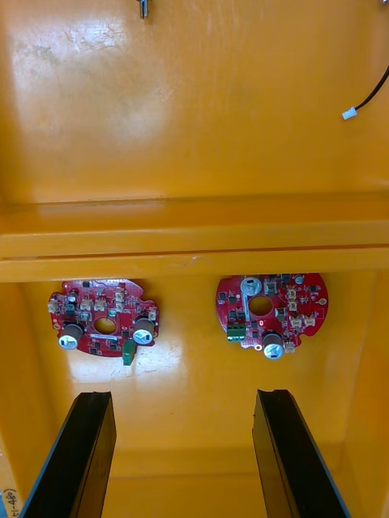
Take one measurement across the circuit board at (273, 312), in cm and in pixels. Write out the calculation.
Actual size ≈ 8.9 cm
Edges: (218, 315), (327, 311)
Size in pixels = √((327 - 218)² + (315 - 311)²) = 109 px
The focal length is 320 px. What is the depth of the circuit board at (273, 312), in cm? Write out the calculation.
Depth = focal length · actual size / size in pixels = 320 · 8.9 / 109 = 26.1 cm
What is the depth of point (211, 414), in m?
0.318
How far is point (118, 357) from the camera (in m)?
0.293
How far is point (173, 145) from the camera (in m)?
0.230
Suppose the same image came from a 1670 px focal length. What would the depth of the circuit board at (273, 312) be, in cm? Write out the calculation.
Depth = focal length · actual size / size in pixels = 1670 · 8.9 / 109 = 136.4 cm
